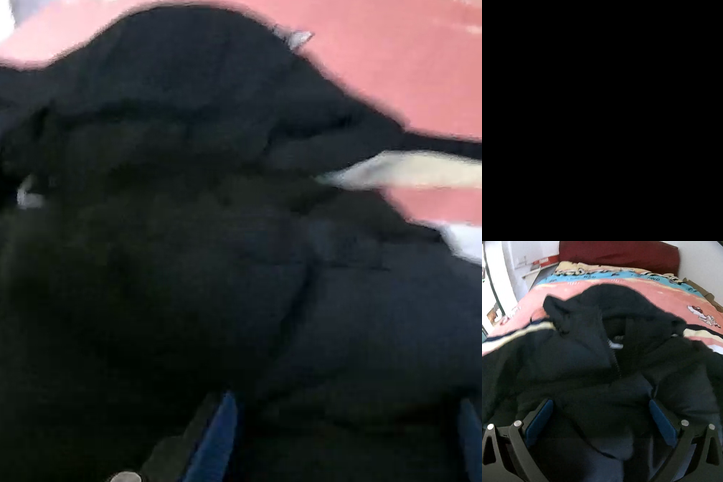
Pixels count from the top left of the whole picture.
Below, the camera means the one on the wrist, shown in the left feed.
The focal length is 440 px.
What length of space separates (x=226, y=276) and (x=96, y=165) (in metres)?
0.182

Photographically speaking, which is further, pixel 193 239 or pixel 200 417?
pixel 193 239

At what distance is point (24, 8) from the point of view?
1103 millimetres

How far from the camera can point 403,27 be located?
522 mm

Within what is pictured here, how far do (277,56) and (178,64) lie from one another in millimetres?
85

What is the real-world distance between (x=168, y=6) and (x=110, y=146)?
21.7 cm

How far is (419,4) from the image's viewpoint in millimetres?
596

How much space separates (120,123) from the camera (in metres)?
0.304

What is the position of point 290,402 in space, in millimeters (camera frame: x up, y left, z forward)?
(-45, -13, 118)

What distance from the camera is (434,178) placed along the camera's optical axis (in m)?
0.294

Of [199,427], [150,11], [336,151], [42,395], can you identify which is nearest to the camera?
[199,427]

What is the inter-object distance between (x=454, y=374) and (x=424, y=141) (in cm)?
26.3

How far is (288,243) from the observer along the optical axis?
0.135 metres

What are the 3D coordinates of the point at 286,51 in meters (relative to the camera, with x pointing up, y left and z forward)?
(0.167, -0.033, 0.364)

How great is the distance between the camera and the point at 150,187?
253 millimetres

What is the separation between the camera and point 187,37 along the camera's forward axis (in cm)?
37.1

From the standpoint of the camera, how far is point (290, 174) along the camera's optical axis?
26.3cm

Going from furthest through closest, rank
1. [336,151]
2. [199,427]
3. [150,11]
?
[150,11] → [336,151] → [199,427]

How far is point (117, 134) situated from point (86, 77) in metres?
0.127

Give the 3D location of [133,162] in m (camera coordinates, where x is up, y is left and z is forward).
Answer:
(0.049, 0.069, 0.270)

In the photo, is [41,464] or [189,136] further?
[189,136]

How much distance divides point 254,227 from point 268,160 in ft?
0.454

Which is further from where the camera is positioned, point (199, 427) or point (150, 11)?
point (150, 11)
